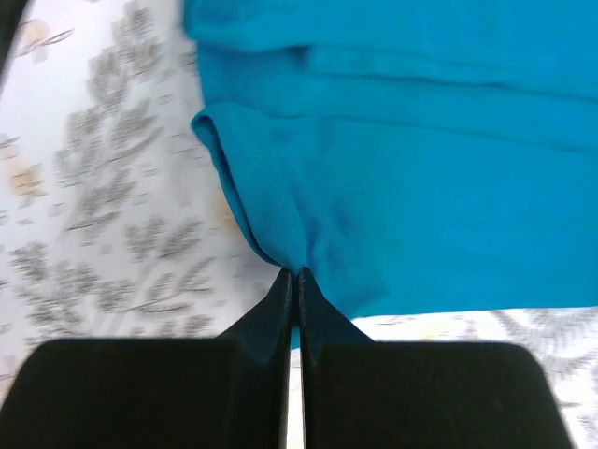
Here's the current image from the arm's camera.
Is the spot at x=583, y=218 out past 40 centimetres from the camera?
no
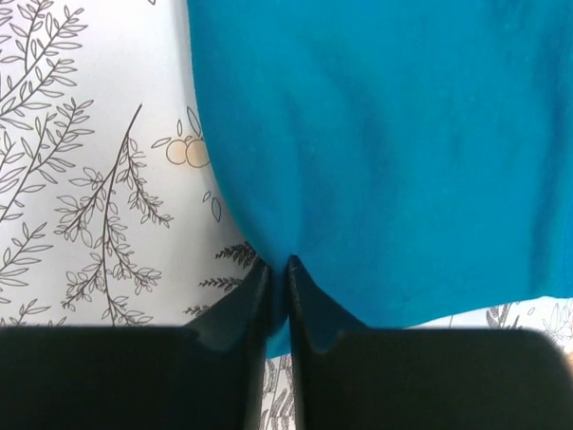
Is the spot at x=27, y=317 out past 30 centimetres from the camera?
no
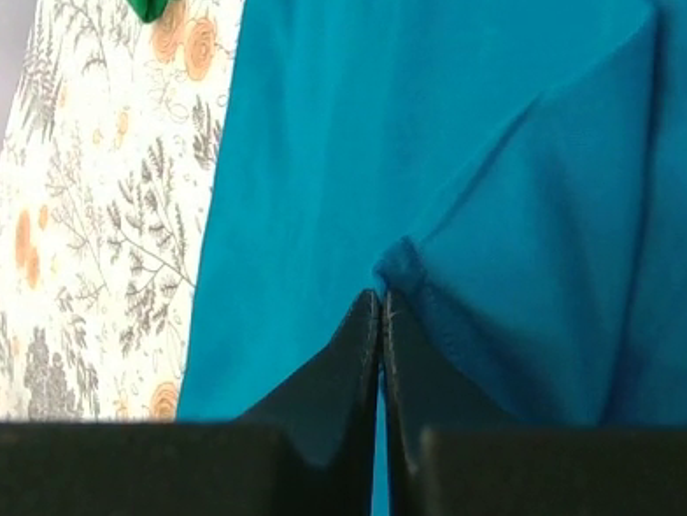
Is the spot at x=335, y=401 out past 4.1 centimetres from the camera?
yes
